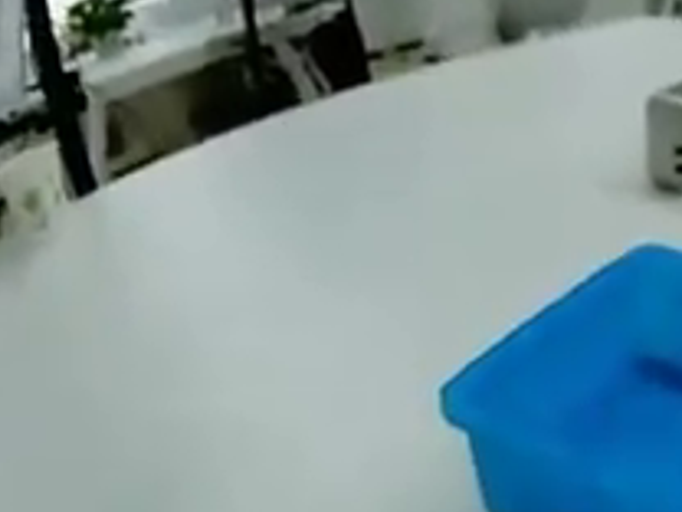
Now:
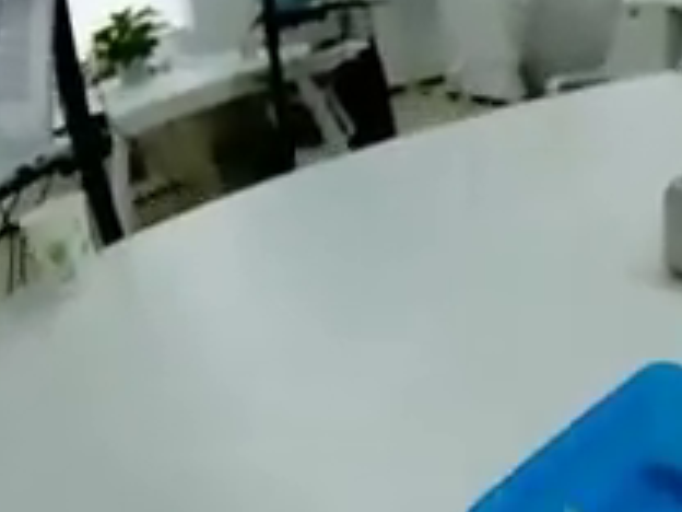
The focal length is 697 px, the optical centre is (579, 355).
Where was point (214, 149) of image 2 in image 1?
[191, 115]
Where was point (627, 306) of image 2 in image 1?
[608, 213]
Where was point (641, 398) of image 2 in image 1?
[626, 280]
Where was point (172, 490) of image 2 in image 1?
[140, 412]
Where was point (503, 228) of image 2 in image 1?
[482, 153]
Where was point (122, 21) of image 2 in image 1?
out of view
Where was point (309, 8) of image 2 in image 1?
out of view
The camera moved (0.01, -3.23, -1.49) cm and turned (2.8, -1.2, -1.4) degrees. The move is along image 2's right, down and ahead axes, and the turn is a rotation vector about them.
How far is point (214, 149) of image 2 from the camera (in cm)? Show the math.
In image 1: (191, 115)
Lens distortion: too large to triangulate
Depth by eye ≈ 234.3 cm
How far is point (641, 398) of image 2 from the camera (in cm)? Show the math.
In image 1: (626, 280)
Lens distortion: small
Without the rotation = (626, 280) rotated by (-2.8, 1.2, 1.4) degrees = (642, 316)
Shift in y = 316 − 398 = -82 px
Pixels from centre = 316 − 355 = -39 px
Depth = (focal length × move down − pixels from centre × move ahead) / shift = (697 × (-3.23) − (-39) × (-1.49)) / (-82) = (-2251.31 − 58.11) / (-82) = -2309.42 / (-82) = 28.2 cm
